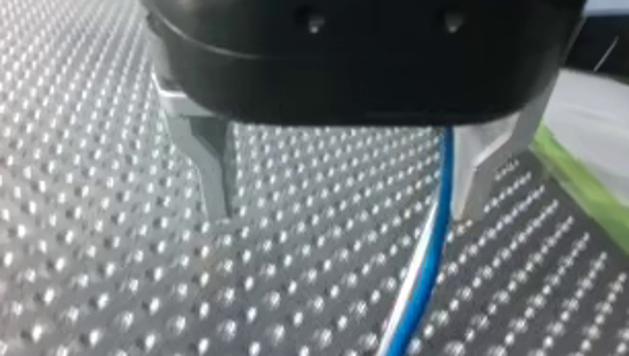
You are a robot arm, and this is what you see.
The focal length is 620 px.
(1) Which of these two is further from the camera: the spot at pixel [623, 85], the spot at pixel [545, 208]?
Solution: The spot at pixel [623, 85]
(2) The spot at pixel [21, 190] nearer to the lens than the spot at pixel [194, 303]? Yes or no?
Solution: No
(3) depth from camera for the spot at pixel [284, 303]
No need to be exact.
Solution: About 271 mm
(4) Give me the depth of the spot at pixel [317, 315]. No need to be exact.
Solution: About 269 mm
